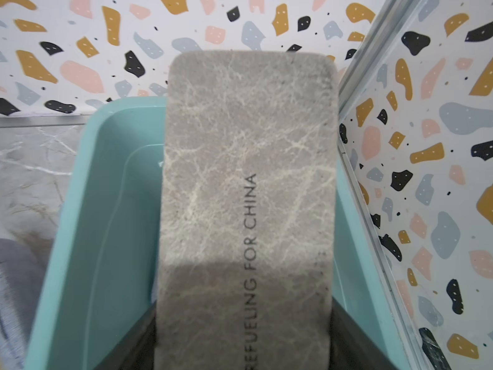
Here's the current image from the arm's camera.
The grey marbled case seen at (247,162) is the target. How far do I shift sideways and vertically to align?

0.0 cm to the right and 6.2 cm up

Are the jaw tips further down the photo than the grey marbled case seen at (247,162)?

Yes

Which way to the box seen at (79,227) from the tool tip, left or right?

Left

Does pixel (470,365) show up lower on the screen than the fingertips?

Yes

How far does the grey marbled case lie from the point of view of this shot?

7.3 cm

